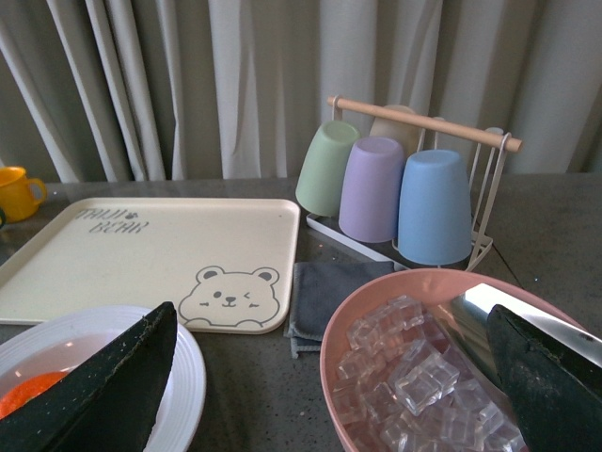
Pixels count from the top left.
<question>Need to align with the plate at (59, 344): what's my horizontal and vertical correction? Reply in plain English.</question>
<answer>To face the plate at (59, 344) head-on, the hand should translate 23.9 cm left and 20.2 cm down.</answer>
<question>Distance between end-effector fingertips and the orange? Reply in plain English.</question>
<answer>The distance separating the orange from the fingertips is 32.8 cm.</answer>
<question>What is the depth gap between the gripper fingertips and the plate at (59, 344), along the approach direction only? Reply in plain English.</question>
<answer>In the gripper's forward direction, the gap from the tips to the plate at (59, 344) measures 17.6 cm.</answer>
